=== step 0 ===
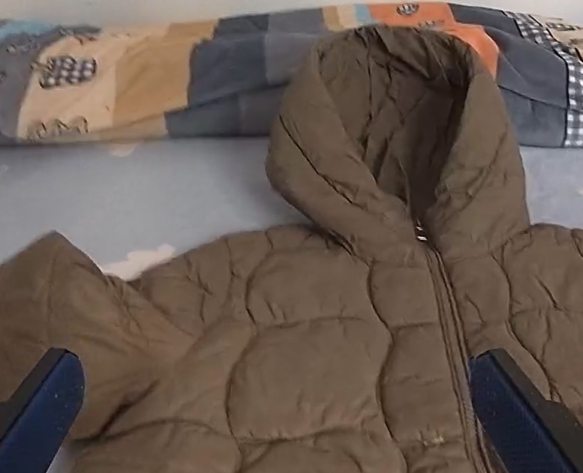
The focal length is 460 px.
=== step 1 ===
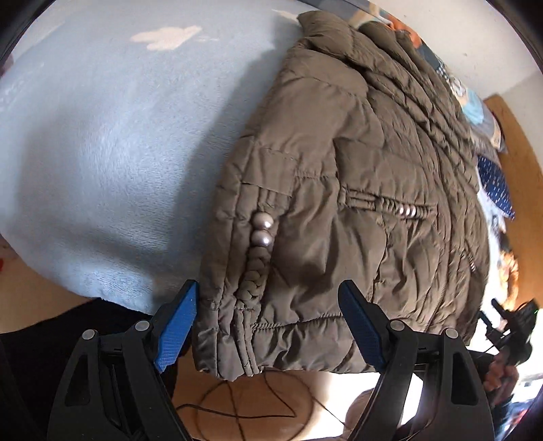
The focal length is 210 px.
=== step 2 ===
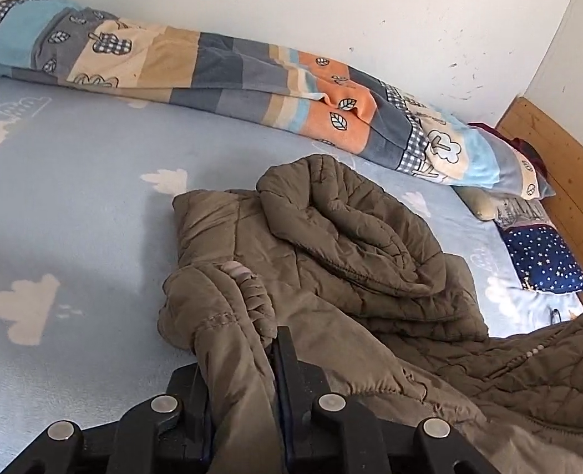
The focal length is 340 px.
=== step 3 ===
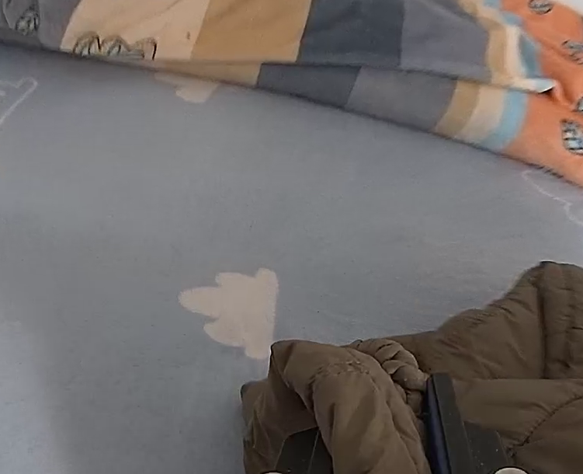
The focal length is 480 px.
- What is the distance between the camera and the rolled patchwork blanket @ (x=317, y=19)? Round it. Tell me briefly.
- Looks like 50 cm.
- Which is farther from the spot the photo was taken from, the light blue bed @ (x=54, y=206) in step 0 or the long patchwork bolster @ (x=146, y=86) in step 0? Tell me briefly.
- The long patchwork bolster, I'd say.
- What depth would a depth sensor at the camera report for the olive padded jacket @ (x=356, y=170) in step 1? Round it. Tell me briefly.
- Its depth is about 13 cm.
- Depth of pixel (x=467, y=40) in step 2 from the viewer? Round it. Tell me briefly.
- 109 cm or so.
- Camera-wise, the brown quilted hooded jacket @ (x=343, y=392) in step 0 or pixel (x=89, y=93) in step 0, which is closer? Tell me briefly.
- It looks like the brown quilted hooded jacket @ (x=343, y=392) in step 0 is nearer.
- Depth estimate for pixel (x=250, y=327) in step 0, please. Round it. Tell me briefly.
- Its depth is about 33 cm.
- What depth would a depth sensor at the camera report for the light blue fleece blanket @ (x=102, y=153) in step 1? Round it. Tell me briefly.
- 11 cm.
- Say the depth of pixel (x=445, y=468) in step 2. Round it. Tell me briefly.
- About 5 cm.
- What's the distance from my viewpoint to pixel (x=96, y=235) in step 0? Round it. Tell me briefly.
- It's about 48 cm away.
